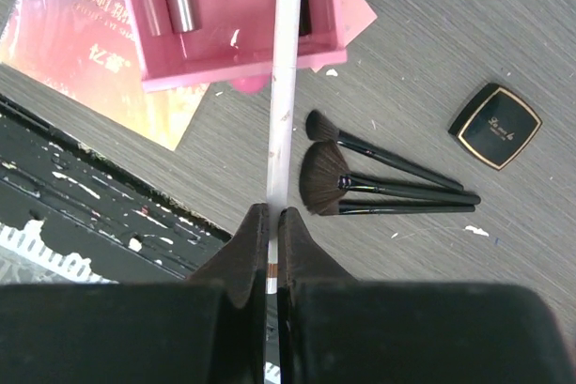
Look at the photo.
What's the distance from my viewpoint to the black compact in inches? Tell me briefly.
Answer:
In camera coordinates, the black compact has a depth of 15.1 in.
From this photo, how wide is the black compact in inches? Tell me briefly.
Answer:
The real-world width of the black compact is close to 2.8 in.
